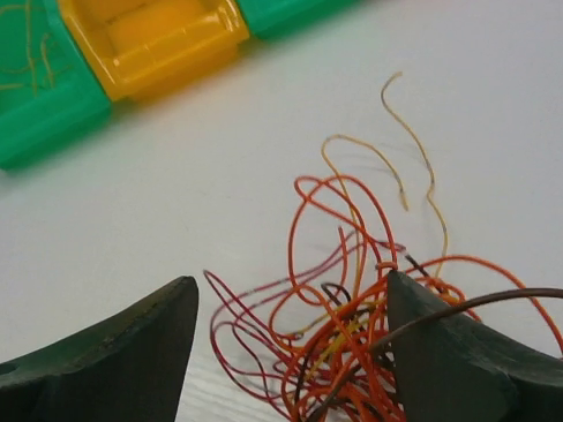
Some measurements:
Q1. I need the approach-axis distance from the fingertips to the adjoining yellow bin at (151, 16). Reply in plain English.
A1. Looking down the gripper's axis, the fingertips are behind the adjoining yellow bin by 377 millimeters.

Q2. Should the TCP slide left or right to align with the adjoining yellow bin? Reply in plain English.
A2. For alignment with the adjoining yellow bin, the direction of travel is left.

